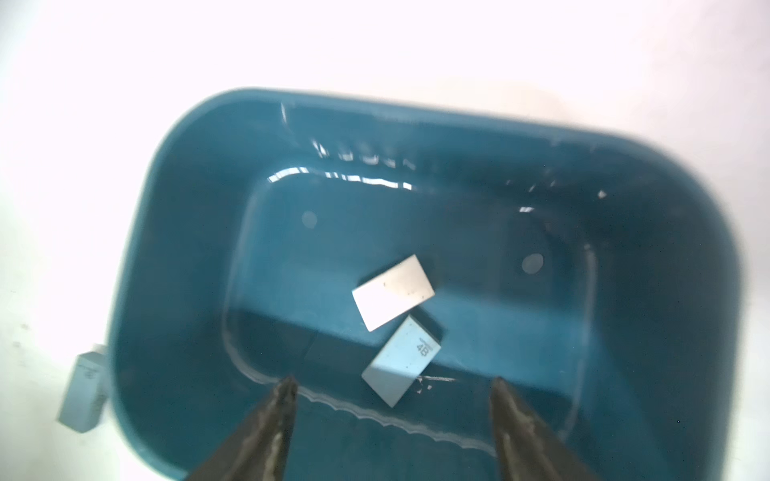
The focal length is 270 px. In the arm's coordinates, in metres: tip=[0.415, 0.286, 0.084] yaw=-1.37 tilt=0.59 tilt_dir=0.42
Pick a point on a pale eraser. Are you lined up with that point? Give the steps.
Pale eraser: pixel (402, 359)
Spot straight below the gripper: (403, 346)
Offset right in the image: about 0.000 m
Offset up in the image: about -0.007 m
Image right, in the arm's axes = (cos(yaw), sin(yaw)) = (cos(-1.37), sin(-1.37)) = (0.199, -0.980)
Image up, in the arm's axes = (-sin(yaw), cos(yaw)) = (0.980, 0.199)
Move = offset right * image right + offset up * image up = 0.000 * (0.199, -0.980) + (-0.007) * (0.980, 0.199) = (-0.007, -0.001) m
Target = tip + move = (0.415, 0.286) + (-0.007, -0.001) = (0.408, 0.285) m
Distance to move = sqrt((-0.007)^2 + (-0.001)^2) = 0.007 m
Lined up (within 0.02 m)? 0.007 < 0.02, so yes
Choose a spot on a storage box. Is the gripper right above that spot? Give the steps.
Storage box: pixel (175, 249)
Spot straight below the gripper: (403, 346)
Offset right in the image: about -0.118 m
Offset up in the image: about 0.050 m
Image right, in the arm's axes = (cos(yaw), sin(yaw)) = (cos(-1.37), sin(-1.37)) = (0.199, -0.980)
Image up, in the arm's axes = (-sin(yaw), cos(yaw)) = (0.980, 0.199)
Move = offset right * image right + offset up * image up = -0.118 * (0.199, -0.980) + 0.050 * (0.980, 0.199) = (0.026, 0.126) m
Target = tip + move = (0.415, 0.286) + (0.026, 0.126) = (0.441, 0.412) m
Distance to move = sqrt(0.026^2 + 0.126^2) = 0.129 m
Lined up (within 0.02 m)? 0.129 >= 0.02, so no
